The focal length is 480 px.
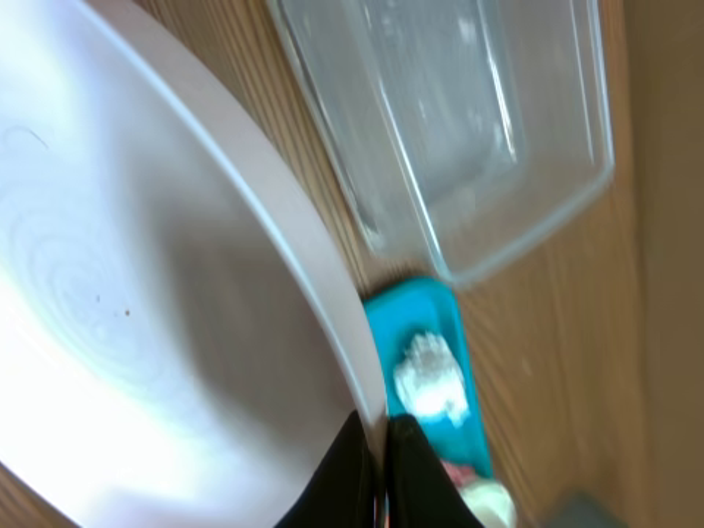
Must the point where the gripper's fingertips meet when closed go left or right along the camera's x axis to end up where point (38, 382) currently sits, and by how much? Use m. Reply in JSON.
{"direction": "left", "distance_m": 0.104}

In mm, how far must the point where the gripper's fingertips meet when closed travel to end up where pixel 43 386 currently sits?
120

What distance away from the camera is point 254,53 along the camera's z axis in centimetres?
32.1

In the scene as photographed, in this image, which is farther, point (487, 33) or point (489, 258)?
point (487, 33)

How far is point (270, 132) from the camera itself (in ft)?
1.112

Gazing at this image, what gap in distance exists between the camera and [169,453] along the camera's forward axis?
0.510 ft

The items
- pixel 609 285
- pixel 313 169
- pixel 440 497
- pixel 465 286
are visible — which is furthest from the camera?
pixel 609 285

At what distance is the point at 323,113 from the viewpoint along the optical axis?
0.351 m

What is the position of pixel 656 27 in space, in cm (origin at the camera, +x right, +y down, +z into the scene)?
(30.7, -23.9, 45.7)

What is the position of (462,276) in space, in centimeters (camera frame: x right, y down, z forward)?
(7.6, 0.9, 32.1)

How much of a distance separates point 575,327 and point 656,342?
0.161 m

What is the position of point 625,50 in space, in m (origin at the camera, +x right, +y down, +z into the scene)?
(0.294, -0.229, 0.490)

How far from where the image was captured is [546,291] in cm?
53.1

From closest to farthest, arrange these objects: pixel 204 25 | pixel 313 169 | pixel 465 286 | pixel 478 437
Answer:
pixel 204 25 < pixel 313 169 < pixel 465 286 < pixel 478 437

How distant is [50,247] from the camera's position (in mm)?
135

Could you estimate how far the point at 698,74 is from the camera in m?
0.440

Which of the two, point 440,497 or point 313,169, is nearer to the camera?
point 440,497

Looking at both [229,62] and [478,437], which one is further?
[478,437]

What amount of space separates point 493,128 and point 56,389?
388 mm

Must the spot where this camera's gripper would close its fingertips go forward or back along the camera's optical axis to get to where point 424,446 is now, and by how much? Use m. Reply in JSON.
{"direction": "back", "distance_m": 0.018}

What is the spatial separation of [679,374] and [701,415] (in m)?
0.066

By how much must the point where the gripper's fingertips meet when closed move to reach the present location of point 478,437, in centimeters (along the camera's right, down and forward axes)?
(13.4, 15.7, 41.9)

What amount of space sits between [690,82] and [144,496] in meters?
0.560

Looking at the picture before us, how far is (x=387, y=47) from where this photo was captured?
361 millimetres

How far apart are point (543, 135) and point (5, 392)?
407mm

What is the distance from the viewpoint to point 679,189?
507 millimetres

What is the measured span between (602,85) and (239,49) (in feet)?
0.853
